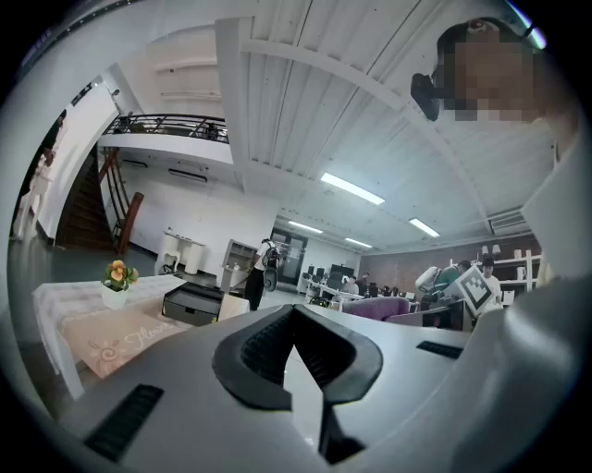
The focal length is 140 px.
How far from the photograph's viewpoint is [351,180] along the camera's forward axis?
2.478 meters

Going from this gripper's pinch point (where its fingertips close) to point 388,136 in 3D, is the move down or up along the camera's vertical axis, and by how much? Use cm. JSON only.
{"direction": "up", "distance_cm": 137.7}

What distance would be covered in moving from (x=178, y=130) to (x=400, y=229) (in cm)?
668.8

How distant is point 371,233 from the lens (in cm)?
452.2

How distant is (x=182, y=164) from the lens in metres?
2.886

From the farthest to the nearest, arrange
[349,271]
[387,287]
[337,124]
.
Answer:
[349,271] > [387,287] > [337,124]

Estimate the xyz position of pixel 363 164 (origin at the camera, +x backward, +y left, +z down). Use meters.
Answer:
(-2.024, -1.184, -1.199)

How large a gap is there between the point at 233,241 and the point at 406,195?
3.743 meters

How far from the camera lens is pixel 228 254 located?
9.138 ft

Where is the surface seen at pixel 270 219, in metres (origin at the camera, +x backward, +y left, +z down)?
(-3.768, 0.575, -0.480)

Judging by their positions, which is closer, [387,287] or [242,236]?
[242,236]

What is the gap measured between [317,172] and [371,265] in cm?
450.1

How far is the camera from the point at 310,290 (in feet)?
14.769

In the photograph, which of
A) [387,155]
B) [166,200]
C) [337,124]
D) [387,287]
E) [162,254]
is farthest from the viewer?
[387,287]

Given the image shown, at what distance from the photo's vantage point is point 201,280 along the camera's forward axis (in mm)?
2741

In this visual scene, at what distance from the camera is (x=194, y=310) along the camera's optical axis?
386mm

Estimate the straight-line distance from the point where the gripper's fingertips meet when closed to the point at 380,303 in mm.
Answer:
169

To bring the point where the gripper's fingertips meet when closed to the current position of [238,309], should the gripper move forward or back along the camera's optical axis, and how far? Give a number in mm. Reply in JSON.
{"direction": "forward", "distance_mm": 565}

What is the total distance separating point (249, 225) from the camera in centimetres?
357.4

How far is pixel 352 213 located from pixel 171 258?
15.369ft

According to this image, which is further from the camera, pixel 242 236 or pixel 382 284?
pixel 382 284

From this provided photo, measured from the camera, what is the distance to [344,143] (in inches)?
68.95

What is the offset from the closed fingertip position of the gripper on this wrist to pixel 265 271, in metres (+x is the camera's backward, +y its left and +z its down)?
(-2.486, 0.515, 0.601)

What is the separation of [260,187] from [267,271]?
218.3 cm

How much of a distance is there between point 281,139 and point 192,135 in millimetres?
2349

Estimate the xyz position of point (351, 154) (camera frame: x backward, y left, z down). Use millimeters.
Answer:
(-1912, -930, -1293)

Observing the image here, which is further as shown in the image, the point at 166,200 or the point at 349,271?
the point at 349,271
